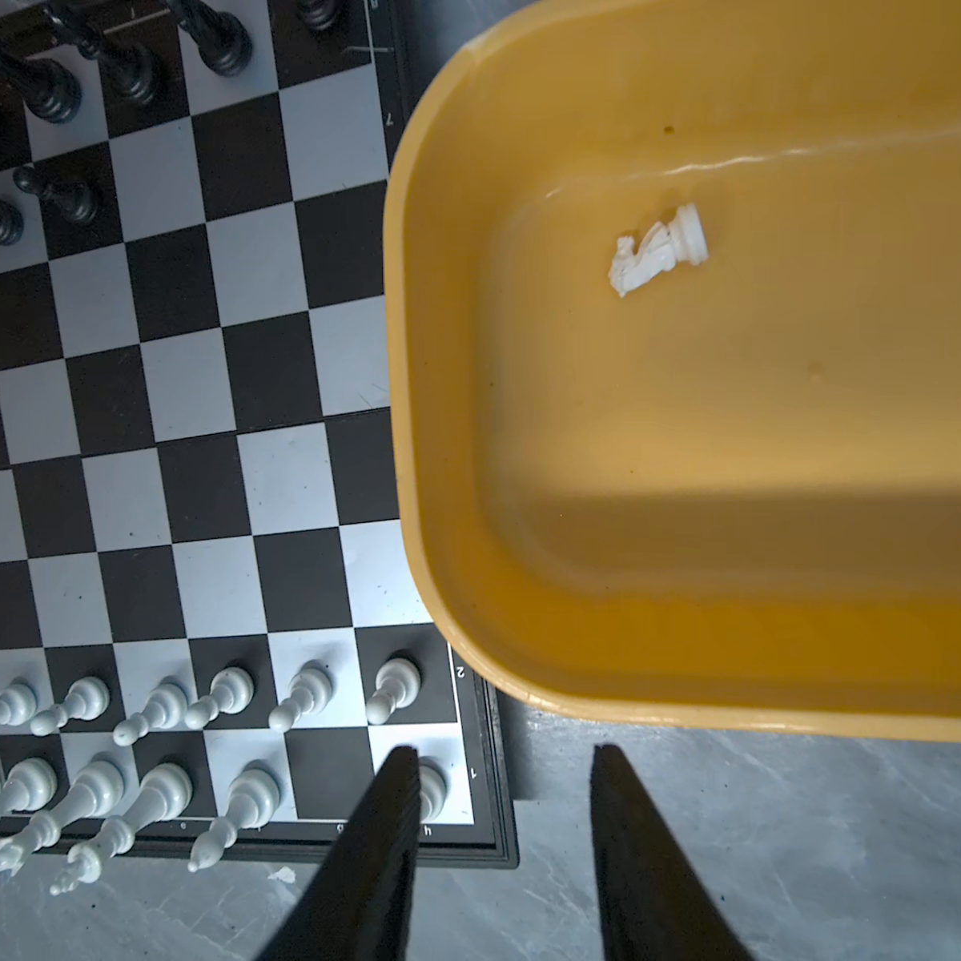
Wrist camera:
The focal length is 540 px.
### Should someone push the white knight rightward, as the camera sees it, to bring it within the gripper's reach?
no

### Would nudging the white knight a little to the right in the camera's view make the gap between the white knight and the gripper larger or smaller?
larger

